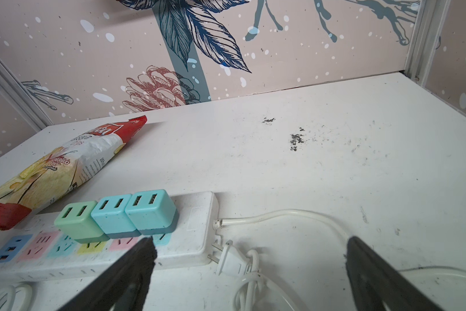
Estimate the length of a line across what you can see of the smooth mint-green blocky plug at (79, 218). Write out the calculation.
Real size ≈ 4.9 cm
Opposite edges: (78, 202), (83, 243)
Size in the image = √((83 − 78)² + (243 − 202)²) = 41 px
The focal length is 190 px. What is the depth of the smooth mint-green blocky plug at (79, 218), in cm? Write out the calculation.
Distance = focal length × real size ÷ size in the image = 190 × 4.9 ÷ 41 = 22.7 cm
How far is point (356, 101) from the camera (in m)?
0.425
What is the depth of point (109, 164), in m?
0.417
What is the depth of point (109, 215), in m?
0.211
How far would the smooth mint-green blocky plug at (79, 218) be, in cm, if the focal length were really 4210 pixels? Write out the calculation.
Distance = focal length × real size ÷ size in the image = 4210 × 4.9 ÷ 41 = 503.1 cm
